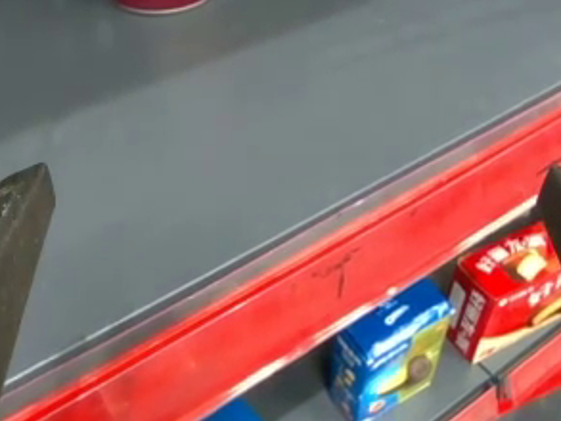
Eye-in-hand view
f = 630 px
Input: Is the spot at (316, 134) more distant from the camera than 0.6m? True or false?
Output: false
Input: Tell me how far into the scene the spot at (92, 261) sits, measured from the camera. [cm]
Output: about 22.5cm
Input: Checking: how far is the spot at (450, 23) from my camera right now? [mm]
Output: about 343mm
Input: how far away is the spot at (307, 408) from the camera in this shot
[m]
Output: about 0.609m
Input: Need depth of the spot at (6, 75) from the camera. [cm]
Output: about 30.0cm
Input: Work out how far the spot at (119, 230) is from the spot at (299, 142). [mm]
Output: about 86mm
